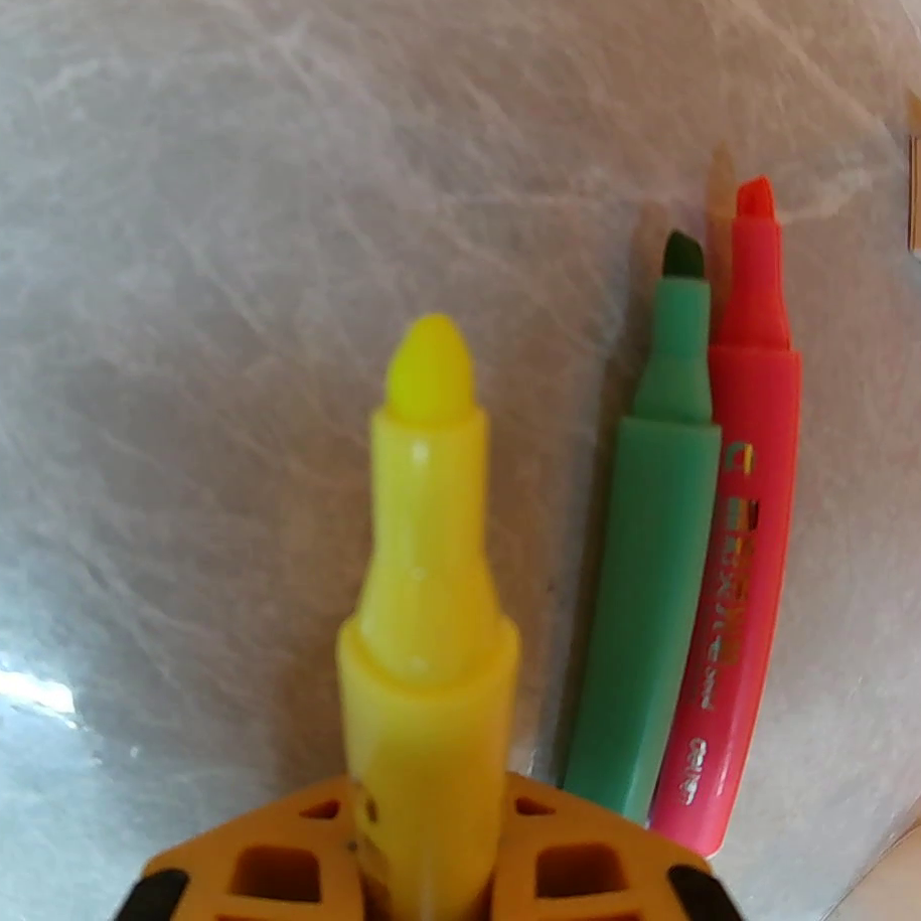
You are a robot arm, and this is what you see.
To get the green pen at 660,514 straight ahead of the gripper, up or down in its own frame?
up

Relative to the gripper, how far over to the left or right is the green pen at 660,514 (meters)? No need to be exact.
0.03 m right

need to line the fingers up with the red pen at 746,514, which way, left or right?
right

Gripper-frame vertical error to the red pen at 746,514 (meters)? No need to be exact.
0.04 m up

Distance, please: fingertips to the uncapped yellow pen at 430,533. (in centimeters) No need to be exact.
6 cm

